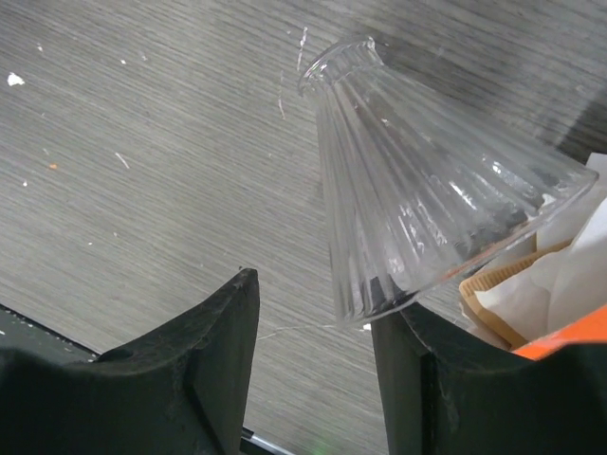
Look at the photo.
Q1. How much distance separates the camera from the spot at (314, 297)? Tell me briefly.
A1. Somewhere near 8.9 in.

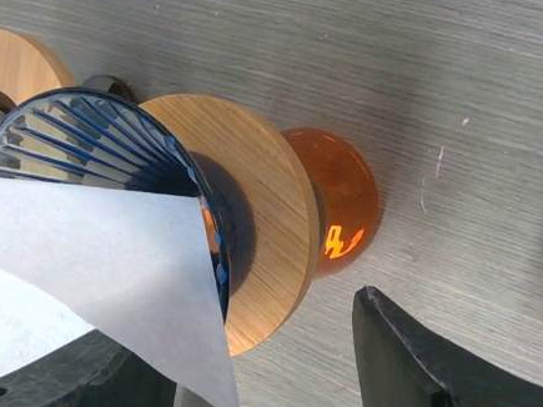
Q2. How much distance separates the camera from the dripper near (68, 141)? Tell me briefly.
A2. Somewhere near 6.7 in.

